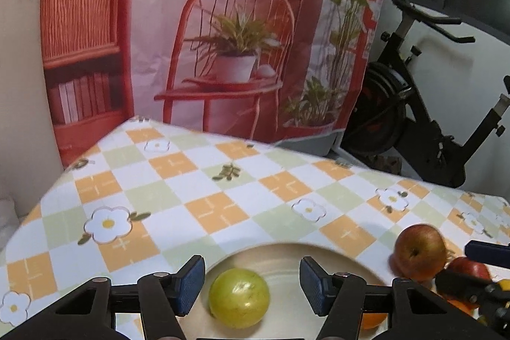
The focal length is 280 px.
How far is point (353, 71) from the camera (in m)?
1.090
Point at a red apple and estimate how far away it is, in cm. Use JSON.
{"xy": [471, 267], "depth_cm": 21.8}
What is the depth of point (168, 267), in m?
0.246
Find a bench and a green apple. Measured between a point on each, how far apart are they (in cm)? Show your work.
Bench: at (182, 183), depth ≈ 34.8 cm
Green apple: at (238, 297), depth ≈ 18.8 cm
Offset in the image plane ≈ 11.8 cm
Depth offset = 34.8 - 18.8 = 16.0 cm
Distance = √(offset in the image plane² + depth offset²) = √(11.8² + 16.0²) = 19.9 cm
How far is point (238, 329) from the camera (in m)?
0.203
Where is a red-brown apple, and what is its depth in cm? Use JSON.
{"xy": [419, 252], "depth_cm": 24.8}
